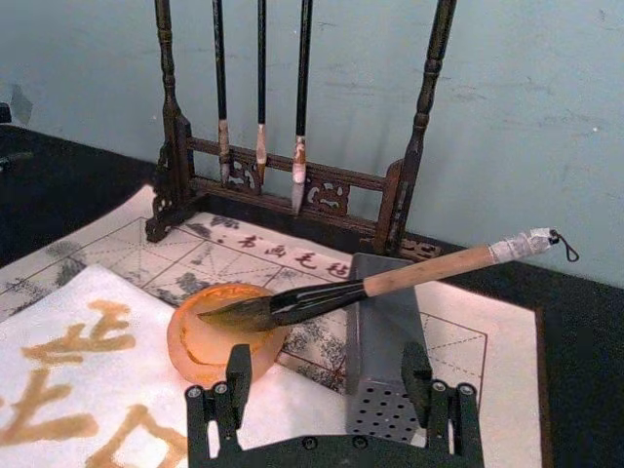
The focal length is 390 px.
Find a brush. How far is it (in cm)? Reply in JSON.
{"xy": [295, 306], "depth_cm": 26.8}
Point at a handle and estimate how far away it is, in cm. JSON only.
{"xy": [517, 248], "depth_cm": 21.9}
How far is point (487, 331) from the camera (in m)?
0.337
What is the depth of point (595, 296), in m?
0.391
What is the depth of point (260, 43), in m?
0.321
